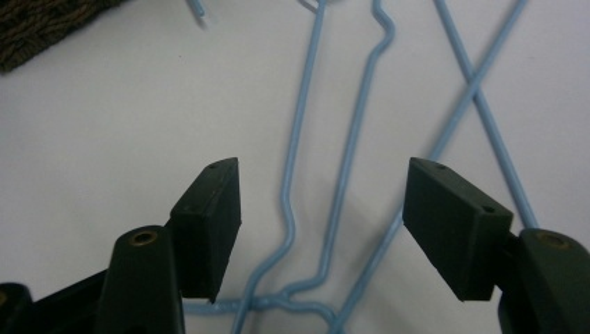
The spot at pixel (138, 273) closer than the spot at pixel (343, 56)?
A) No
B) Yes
B) Yes
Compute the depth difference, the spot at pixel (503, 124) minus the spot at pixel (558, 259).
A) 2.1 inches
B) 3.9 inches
B) 3.9 inches
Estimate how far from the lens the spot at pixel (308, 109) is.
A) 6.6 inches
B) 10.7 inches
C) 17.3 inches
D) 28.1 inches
A) 6.6 inches
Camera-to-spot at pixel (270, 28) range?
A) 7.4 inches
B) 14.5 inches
A) 7.4 inches
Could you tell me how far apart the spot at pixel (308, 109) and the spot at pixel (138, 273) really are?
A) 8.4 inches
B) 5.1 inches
B) 5.1 inches
